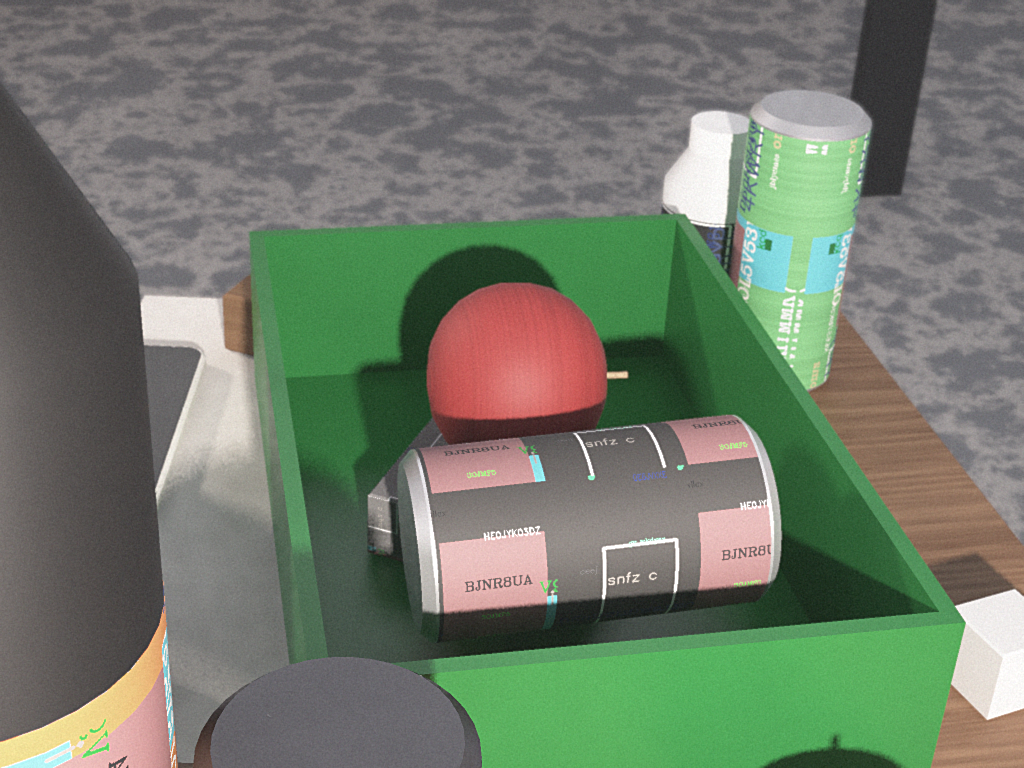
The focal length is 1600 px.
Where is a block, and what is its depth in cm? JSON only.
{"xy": [992, 654], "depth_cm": 55.4}
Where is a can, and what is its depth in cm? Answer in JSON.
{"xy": [586, 527], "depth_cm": 52.0}
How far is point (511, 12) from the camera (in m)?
3.81
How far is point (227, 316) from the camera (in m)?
0.75
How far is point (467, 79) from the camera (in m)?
3.40
